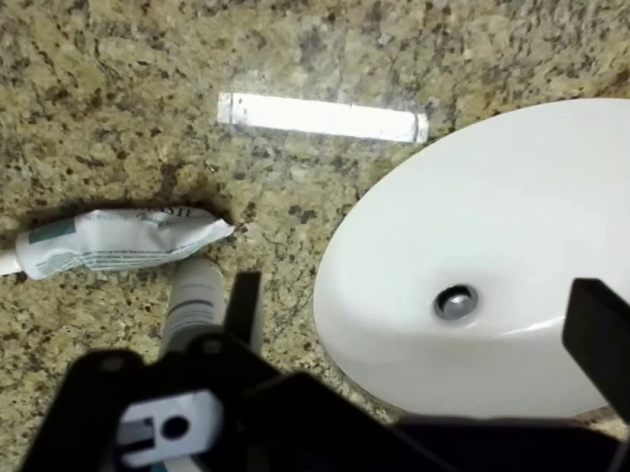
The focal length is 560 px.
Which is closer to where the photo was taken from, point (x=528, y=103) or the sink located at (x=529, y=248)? Going with point (x=528, y=103).
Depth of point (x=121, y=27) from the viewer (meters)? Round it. Maybe 0.34 m.
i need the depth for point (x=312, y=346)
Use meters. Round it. Approximately 0.48 m.
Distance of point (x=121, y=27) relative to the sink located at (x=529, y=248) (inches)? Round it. The distance is about 13 in.
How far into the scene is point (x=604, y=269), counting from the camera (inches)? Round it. Estimated at 19 in.
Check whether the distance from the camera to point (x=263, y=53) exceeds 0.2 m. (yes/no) Yes.
